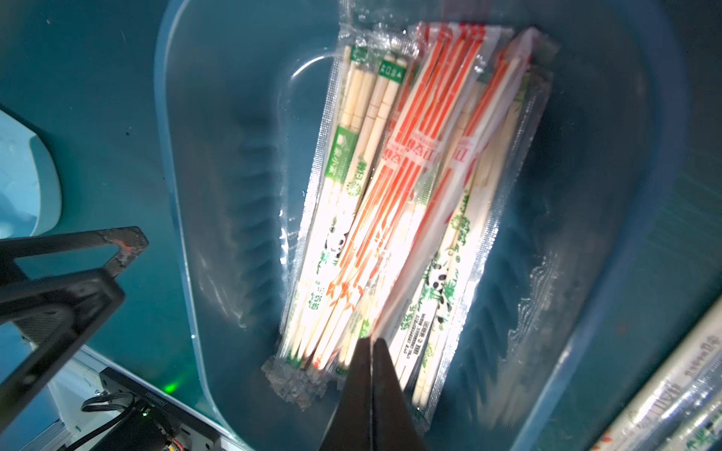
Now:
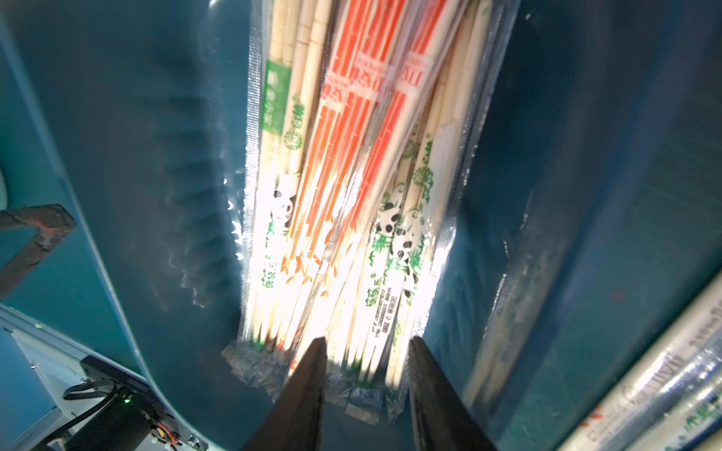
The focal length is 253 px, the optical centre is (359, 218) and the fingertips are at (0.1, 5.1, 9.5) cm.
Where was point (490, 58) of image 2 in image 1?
[520, 139]
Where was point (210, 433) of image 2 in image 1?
[249, 440]
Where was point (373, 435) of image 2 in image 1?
out of view
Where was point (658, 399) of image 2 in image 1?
[660, 424]
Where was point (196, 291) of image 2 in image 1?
[246, 310]
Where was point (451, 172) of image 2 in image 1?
[485, 221]
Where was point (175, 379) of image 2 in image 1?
[223, 390]
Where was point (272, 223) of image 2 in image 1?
[326, 253]
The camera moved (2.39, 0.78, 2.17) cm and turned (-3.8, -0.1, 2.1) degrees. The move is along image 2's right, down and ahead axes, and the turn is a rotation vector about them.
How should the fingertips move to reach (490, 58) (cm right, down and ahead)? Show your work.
In image 1: (520, 139)
Lens distortion: small
Corrected for the turn = (520, 139) rotated by (3.8, 0.1, -2.1) degrees = (521, 114)
Shift in y = 114 - 58 = 56 px
Pixels from centre = 114 - 218 = -104 px
Depth = (focal length * move down - pixels from centre * move ahead) / shift = (253 * 0.78 - (-104) * 2.17) / 56 = (197.34 - (-225.68)) / 56 = 423.02 / 56 = 7.6 cm
Right of the camera: about 3.9 cm
Down from the camera: about -4.4 cm
From the fingertips = (right, down, depth) - fingertips = (3.9, -4.4, 7.6) - (0.1, 5.1, 9.5) = (3.8, -9.5, -1.9) cm
Would closing now pinch that exact spot? no
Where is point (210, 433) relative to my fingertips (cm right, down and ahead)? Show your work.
In image 1: (249, 440)
Lens distortion: small
Corrected for the turn = (249, 440) rotated by (3.8, 0.1, -2.1) degrees = (263, 415)
Shift in x = 263 - 210 = 53 px
Pixels from centre = 263 - 359 = -96 px
Depth = (focal length * move right - pixels from centre * move ahead) / shift = (253 * 2.39 - (-96) * 2.17) / 53 = (604.67 - (-208.32)) / 53 = 812.99 / 53 = 15.3 cm
Right of the camera: about -9.0 cm
Down from the camera: about 12.2 cm
From the fingertips = (right, down, depth) - fingertips = (-9.0, 12.2, 15.3) - (0.1, 5.1, 9.5) = (-9.1, 7.1, 5.8) cm
Would closing now pinch that exact spot? no
